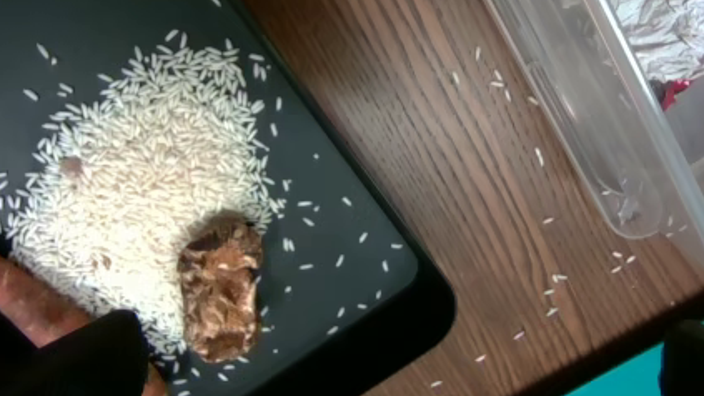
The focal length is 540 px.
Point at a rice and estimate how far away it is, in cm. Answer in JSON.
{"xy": [155, 165], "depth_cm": 24.3}
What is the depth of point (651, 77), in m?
0.236
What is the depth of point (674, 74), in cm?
23.7
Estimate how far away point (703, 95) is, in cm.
28.2
